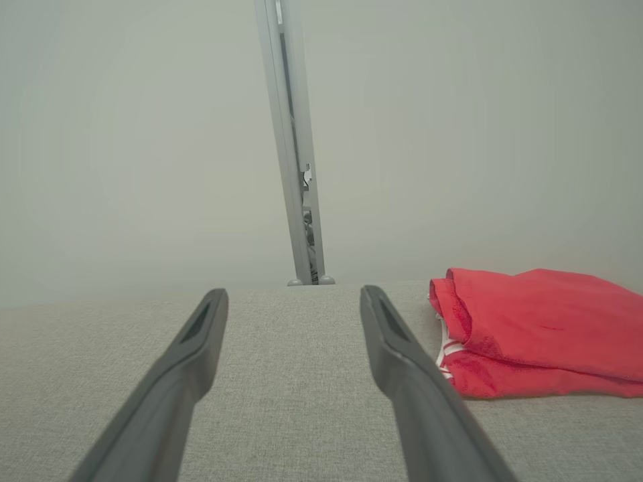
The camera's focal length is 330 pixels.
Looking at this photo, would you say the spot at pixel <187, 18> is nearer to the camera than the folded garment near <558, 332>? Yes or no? No
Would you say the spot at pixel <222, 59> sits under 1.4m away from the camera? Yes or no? Yes
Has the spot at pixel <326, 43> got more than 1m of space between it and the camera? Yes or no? No
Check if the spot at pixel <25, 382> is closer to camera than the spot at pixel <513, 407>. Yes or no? No
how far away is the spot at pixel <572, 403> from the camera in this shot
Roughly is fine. 0.24m
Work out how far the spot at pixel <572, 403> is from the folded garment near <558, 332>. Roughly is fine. 0.06m
